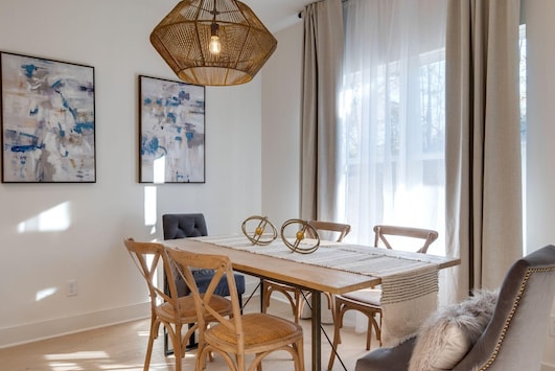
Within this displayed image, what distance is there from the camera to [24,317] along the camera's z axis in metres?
3.13

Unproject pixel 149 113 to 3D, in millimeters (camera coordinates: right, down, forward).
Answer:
(-1114, -629, 3724)

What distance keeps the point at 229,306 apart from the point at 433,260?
3.68 feet

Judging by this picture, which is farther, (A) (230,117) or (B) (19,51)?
(A) (230,117)

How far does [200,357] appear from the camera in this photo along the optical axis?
1.98 metres

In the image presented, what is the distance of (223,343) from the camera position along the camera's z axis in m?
1.89

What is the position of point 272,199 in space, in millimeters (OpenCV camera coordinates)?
(-54, 141, 4382)

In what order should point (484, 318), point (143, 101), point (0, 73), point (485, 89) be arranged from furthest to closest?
point (143, 101) > point (0, 73) > point (485, 89) > point (484, 318)

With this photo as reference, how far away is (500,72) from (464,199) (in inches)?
29.9

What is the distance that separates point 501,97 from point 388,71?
3.21 ft

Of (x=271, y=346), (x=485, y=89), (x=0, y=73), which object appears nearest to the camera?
(x=271, y=346)

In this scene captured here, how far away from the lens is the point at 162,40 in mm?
2147

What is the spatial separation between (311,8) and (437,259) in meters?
2.60

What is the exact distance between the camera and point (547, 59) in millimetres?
2367

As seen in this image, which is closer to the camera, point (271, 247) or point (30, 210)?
point (271, 247)

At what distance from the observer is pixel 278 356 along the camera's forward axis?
283 centimetres

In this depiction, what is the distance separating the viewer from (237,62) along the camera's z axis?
2.25 metres

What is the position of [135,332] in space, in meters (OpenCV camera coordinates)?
(-1.11, 1.15, 3.30)

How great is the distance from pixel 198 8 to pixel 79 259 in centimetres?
229

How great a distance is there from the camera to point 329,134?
3615mm

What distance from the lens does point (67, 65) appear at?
10.9 feet

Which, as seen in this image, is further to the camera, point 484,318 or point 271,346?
point 271,346

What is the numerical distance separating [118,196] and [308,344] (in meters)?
1.97
